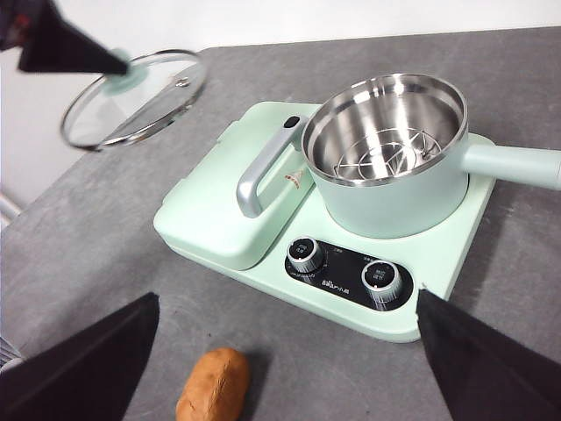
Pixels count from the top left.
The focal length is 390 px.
How far in front of the tool tip does the steamer at (386, 167) sit along the gripper's pointing direction, ignoring sideways offset? (Unit: mm)
Approx. 297mm.
If I wanted my jaws lined up with the steamer at (386, 167), how far would I slide sideways? (Unit: mm)
Right: 103mm.
